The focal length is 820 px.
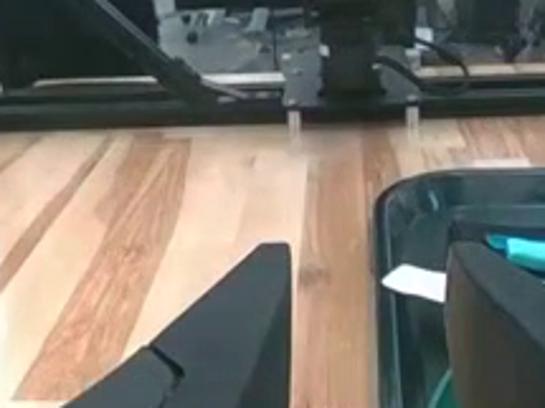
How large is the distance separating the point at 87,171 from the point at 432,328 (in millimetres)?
361

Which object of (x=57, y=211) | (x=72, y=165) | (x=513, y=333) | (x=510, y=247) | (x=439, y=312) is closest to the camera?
(x=513, y=333)

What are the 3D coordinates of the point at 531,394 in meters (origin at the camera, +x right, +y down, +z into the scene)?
(0.024, 0.018, 0.079)

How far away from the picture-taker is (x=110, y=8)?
29.06 inches

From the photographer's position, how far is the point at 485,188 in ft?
1.87

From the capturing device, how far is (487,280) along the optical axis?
93 millimetres

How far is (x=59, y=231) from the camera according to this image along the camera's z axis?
57.9cm

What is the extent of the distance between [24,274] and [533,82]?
0.52 m

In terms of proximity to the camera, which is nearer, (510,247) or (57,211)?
(510,247)

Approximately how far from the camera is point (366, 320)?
0.45 meters

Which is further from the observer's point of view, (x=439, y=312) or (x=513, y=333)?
(x=439, y=312)

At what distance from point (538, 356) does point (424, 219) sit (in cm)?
48.2

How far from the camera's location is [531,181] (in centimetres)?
57.0

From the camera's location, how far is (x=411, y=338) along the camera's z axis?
415mm

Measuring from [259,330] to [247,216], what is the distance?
1.650 ft

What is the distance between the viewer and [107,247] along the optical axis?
1.816ft

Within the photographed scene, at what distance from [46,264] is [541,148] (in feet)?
1.31

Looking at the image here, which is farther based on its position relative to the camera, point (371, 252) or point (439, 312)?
point (371, 252)

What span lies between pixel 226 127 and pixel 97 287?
0.30 meters

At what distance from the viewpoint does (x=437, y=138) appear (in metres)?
0.71

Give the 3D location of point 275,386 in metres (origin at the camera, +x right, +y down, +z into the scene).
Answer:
(0.000, 0.019, 0.088)

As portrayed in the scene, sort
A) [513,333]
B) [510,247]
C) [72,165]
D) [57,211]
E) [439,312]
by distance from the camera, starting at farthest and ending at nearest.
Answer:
[72,165] → [57,211] → [510,247] → [439,312] → [513,333]

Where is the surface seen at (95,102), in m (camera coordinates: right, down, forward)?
(-0.172, -0.099, 0.800)
